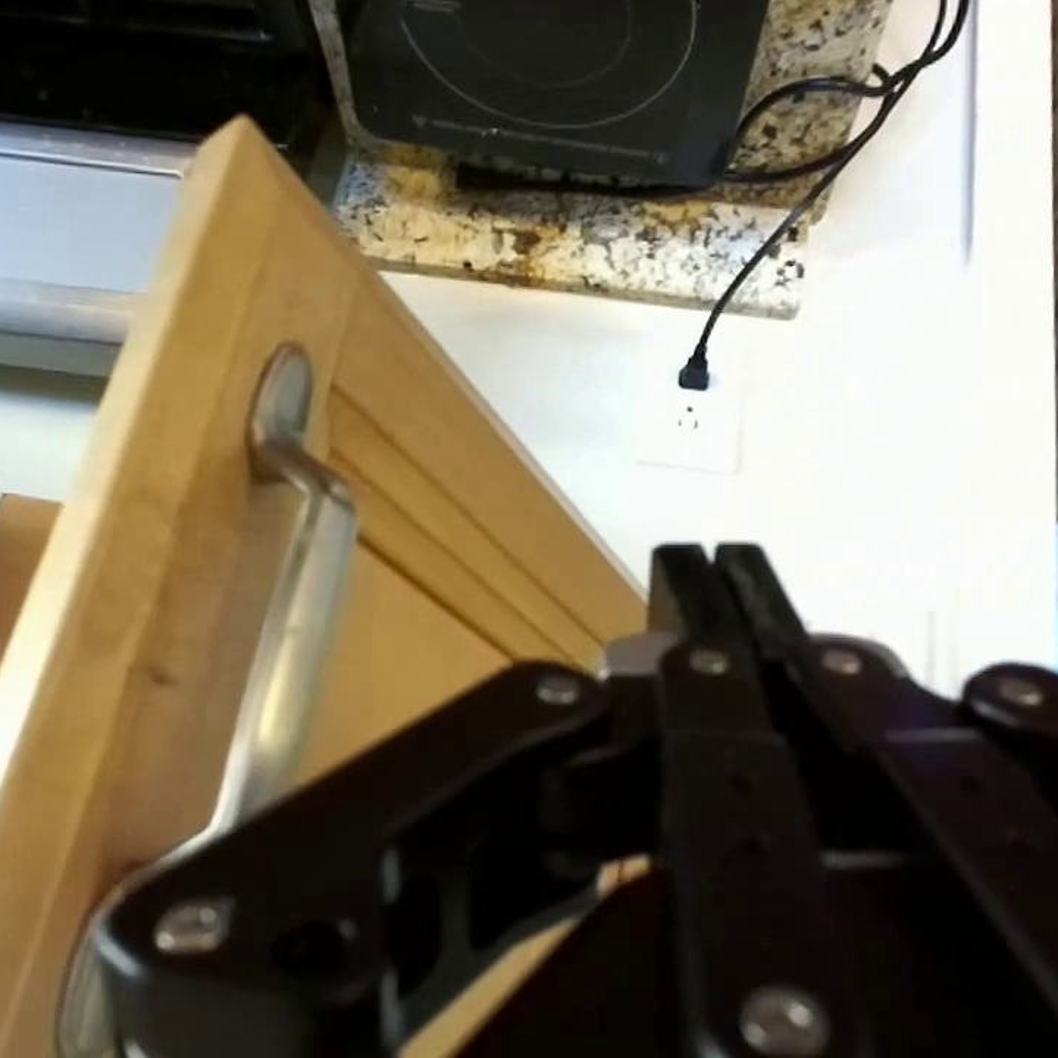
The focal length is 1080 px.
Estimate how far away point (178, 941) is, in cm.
8.4
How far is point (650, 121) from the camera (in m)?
0.797
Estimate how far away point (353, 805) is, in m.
0.101
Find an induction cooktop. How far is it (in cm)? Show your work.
Position in the image: (581, 85)
Opposite edges: (353, 93), (744, 93)
Size in the image = 744 − 353 = 391 px
True size ≈ 29.1 cm
Depth = focal length × true size / size in the image = 1080 × 29.1 / 391 = 80.4 cm
